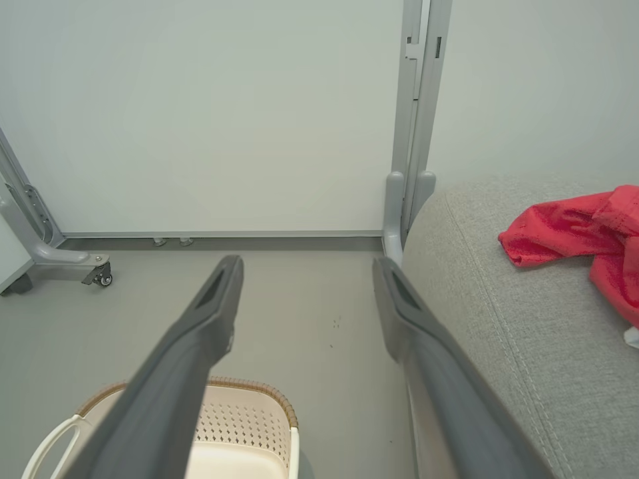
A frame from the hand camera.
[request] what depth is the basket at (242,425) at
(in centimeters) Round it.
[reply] ~47 cm
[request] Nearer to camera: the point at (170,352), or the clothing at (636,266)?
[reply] the point at (170,352)
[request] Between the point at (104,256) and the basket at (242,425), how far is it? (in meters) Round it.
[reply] ~0.65 m
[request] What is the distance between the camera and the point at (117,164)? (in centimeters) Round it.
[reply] ~81 cm
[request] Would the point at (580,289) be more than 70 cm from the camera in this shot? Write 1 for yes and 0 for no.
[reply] 0
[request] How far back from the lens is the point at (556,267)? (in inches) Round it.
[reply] ~12 in
